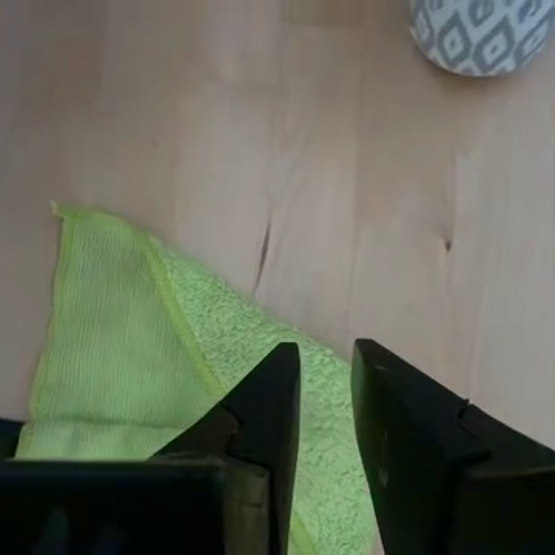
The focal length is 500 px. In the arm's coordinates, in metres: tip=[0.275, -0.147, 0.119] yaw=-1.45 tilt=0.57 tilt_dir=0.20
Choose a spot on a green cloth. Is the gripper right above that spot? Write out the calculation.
Green cloth: pixel (119, 355)
Going straight down, the gripper lands at: (307, 381)
Error right in the picture: about -0.088 m
Error up in the picture: about 0.013 m
Picture right, in the arm's axes = (cos(yaw), sin(yaw)) = (cos(-1.45), sin(-1.45)) = (0.121, -0.993)
Picture up, in the arm's axes = (-sin(yaw), cos(yaw)) = (0.993, 0.121)
Move = error right * picture right + error up * picture up = -0.088 * (0.121, -0.993) + 0.013 * (0.993, 0.121) = (0.002, 0.089) m
New position = tip + move = (0.275, -0.147) + (0.002, 0.089) = (0.277, -0.058) m
Length of the move = sqrt(0.002^2 + 0.089^2) = 0.089 m
Lined up (within 0.02 m)? 0.089 >= 0.02, so no
